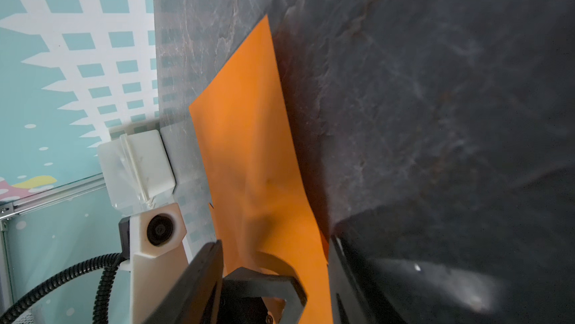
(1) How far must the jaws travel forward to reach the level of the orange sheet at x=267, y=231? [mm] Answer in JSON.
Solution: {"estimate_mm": 46}
